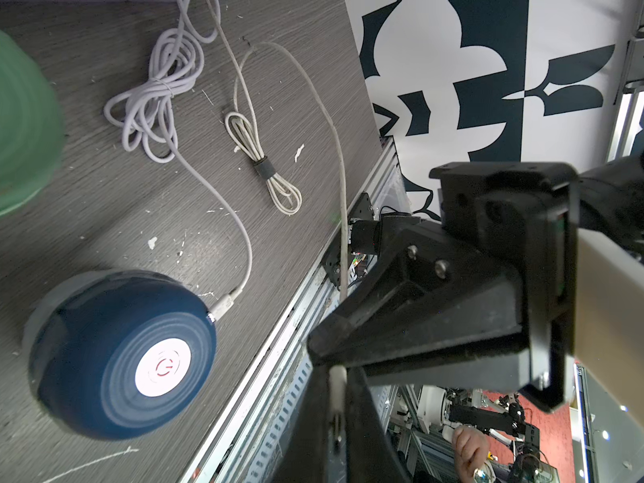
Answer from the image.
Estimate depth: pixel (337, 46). 472 mm.
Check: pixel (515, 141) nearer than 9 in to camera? No.
